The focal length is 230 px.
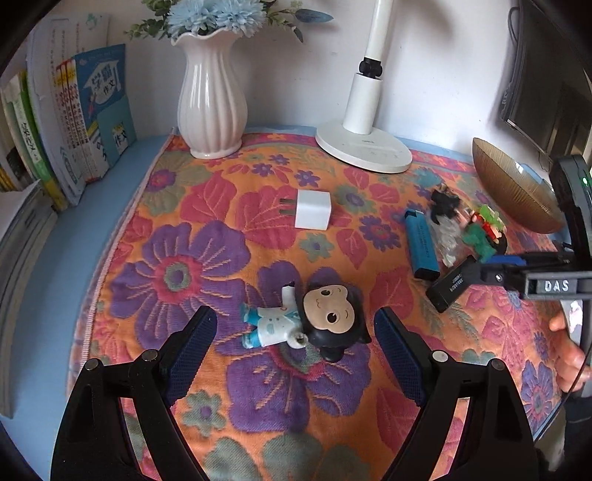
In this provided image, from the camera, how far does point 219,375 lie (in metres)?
0.112

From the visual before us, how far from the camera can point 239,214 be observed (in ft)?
0.646

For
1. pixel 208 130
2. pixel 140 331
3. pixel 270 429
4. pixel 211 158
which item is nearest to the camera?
pixel 270 429

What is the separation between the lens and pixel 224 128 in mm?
236

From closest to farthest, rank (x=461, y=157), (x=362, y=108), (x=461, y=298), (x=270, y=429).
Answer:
(x=270, y=429), (x=461, y=298), (x=362, y=108), (x=461, y=157)

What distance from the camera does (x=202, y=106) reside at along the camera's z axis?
208 millimetres

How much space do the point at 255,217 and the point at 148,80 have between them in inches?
14.12

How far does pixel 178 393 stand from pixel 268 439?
0.210ft

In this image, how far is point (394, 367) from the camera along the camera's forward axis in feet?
0.269

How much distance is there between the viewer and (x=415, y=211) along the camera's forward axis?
0.705 feet

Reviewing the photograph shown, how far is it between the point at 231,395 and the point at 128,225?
17.7 cm

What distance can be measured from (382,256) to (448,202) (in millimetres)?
109

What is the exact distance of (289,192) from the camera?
0.743ft

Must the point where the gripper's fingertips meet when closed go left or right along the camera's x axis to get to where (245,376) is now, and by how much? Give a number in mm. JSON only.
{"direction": "left", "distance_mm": 27}

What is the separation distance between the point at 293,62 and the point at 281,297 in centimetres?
37.8

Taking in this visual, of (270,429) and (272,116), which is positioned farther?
(272,116)

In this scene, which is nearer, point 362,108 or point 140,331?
point 140,331

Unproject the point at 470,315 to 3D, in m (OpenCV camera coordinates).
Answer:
(0.157, 0.060, 0.151)

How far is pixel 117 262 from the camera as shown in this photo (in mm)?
148

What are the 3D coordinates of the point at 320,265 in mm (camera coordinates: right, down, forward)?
(20, 14, 174)

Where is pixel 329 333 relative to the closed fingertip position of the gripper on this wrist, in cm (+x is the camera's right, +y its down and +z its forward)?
(1.9, 1.0, -2.0)

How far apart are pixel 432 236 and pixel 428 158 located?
0.236 meters

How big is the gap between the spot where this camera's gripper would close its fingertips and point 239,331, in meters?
0.037

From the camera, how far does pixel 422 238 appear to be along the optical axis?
18.9 centimetres

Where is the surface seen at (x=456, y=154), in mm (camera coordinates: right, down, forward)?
(390, -223, 407)

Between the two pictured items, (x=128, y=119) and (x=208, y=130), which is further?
(x=128, y=119)

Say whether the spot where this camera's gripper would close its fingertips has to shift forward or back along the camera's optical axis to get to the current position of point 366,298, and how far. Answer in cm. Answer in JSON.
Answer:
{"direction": "forward", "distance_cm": 2.8}
